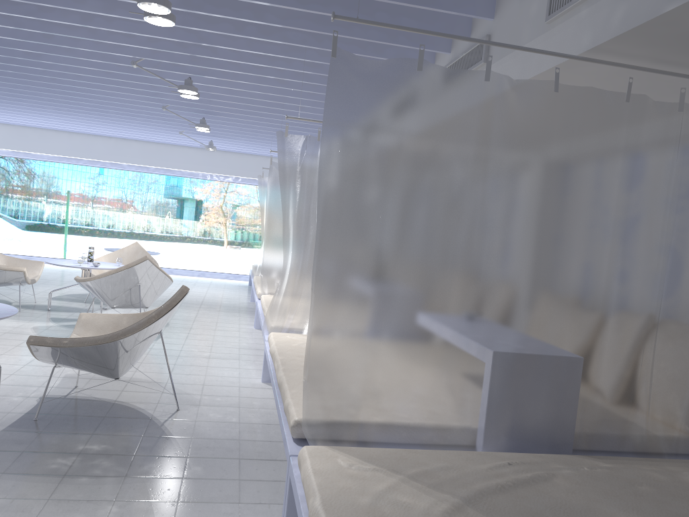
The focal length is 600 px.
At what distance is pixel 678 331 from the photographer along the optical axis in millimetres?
2571

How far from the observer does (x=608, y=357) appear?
251cm

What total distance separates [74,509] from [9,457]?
2.06 feet

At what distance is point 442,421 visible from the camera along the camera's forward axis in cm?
240

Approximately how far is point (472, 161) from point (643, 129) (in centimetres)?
76

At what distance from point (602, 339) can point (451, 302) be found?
703 mm

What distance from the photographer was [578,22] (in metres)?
2.47

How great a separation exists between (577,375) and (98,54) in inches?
189

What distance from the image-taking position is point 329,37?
4.25 m

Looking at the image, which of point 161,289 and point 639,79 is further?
point 161,289

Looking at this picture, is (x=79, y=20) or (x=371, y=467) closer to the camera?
(x=371, y=467)

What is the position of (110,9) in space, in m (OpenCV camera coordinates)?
(-1.57, -1.66, 3.99)

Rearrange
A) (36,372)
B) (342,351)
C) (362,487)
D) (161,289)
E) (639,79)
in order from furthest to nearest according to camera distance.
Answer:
1. (161,289)
2. (36,372)
3. (639,79)
4. (342,351)
5. (362,487)

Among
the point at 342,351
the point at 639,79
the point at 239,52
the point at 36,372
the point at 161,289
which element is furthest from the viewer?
the point at 161,289

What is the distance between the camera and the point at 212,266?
13.2m

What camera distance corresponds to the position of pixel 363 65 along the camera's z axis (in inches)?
88.6

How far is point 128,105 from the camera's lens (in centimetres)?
767

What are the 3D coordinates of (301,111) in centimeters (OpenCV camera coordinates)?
(-49, -164, 667)

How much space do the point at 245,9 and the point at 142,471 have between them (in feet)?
9.16

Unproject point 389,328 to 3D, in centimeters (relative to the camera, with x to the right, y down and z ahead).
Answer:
(17, 27, 232)

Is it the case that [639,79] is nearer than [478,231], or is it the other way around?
[478,231]

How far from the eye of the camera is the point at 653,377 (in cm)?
256

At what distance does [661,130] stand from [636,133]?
0.14 meters
